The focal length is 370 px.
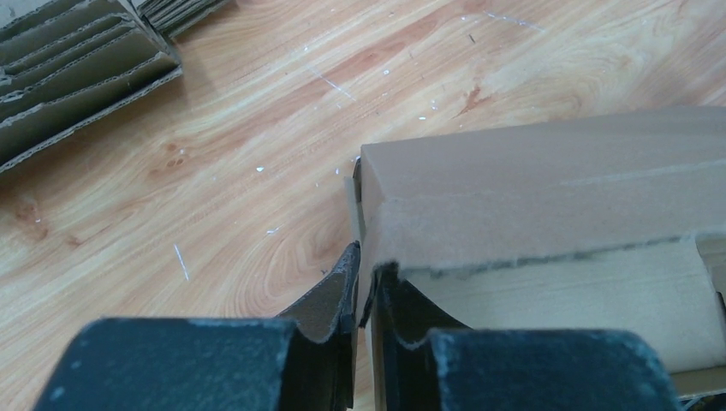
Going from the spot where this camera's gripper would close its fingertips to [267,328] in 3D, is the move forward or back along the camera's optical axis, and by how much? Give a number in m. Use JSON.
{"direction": "back", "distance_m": 0.115}

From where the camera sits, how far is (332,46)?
0.816 feet

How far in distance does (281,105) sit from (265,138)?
2.4 cm

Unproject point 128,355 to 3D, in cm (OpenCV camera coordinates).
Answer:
(-2.1, 1.3, 3.2)

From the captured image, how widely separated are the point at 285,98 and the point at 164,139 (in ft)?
0.26

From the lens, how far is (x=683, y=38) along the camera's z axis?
25.4 cm

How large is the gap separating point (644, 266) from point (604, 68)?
0.13 m

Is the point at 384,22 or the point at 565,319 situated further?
the point at 384,22

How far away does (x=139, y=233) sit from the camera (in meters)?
0.22

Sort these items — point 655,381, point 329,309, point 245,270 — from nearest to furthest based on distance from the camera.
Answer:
point 655,381 < point 329,309 < point 245,270

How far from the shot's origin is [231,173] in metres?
0.23

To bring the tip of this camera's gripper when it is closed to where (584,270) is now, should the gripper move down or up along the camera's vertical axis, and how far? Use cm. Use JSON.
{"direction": "down", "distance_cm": 2.2}

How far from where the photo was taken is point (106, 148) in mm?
230

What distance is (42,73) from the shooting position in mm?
170

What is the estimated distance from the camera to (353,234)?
0.716 ft

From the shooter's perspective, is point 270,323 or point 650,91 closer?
point 270,323

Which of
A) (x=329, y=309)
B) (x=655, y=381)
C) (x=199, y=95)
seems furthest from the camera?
(x=199, y=95)

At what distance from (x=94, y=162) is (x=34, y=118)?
0.06 metres

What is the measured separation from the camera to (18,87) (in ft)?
0.55

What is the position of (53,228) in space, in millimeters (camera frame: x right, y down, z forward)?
(-188, 11, 218)

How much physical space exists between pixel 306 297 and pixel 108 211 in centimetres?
19.2

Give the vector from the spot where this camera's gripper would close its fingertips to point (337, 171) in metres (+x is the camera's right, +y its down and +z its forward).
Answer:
(-0.018, -0.040, 0.079)

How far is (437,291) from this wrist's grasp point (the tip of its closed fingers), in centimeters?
9.8

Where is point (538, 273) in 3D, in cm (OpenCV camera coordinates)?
(10.7, 4.1, 23.4)

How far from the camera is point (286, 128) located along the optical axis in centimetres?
23.4

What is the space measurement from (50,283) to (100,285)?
0.03 meters

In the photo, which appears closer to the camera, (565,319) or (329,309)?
(329,309)
